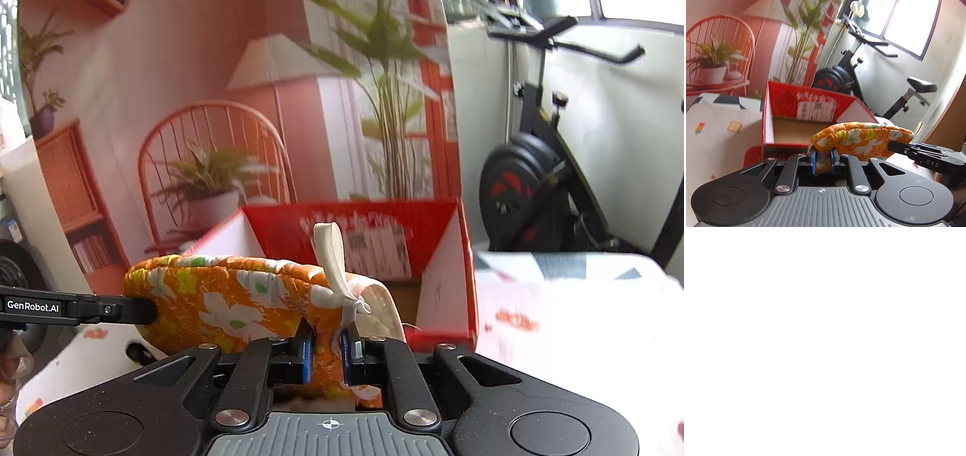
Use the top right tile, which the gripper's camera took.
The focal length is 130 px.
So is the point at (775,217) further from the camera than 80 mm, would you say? no
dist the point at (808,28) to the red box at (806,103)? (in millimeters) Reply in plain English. The red box at (806,103) lies at a distance from the point at (808,28) of about 578 mm.
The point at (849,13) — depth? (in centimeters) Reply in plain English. From the viewpoint of this photo, the point at (849,13) is 126.9 cm away.
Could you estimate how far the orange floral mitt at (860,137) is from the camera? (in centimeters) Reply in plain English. The orange floral mitt at (860,137) sits 16.0 cm from the camera.
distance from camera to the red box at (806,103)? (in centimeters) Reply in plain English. The camera sees the red box at (806,103) at a depth of 41.8 cm.
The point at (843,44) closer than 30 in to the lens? no
